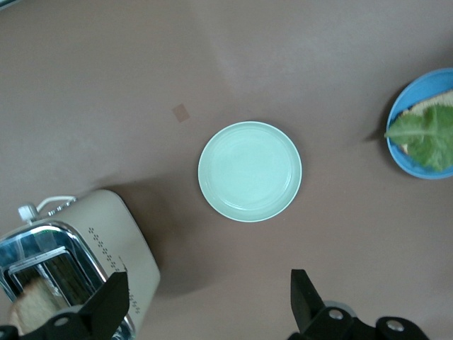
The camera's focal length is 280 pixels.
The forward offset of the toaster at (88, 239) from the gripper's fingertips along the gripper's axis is 0.244 m.
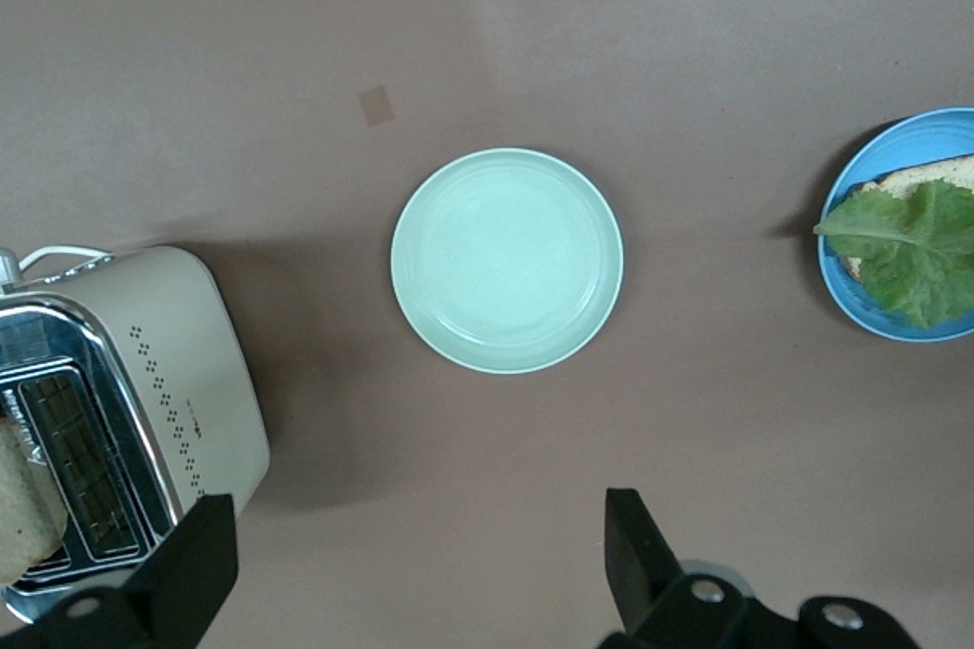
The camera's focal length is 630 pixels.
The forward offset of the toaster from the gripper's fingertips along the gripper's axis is 0.238 m.
